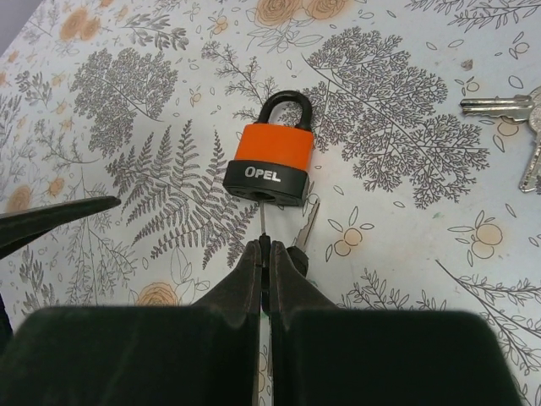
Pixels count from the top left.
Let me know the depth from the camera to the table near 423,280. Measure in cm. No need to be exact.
15 cm
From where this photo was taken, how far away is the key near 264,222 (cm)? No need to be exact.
20 cm
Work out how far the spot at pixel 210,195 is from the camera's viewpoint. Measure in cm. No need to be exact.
22 cm
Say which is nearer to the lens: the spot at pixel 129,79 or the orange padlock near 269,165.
the orange padlock near 269,165
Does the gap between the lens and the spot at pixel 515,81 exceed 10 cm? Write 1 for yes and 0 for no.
1
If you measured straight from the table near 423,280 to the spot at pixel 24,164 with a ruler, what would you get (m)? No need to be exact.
0.38 m
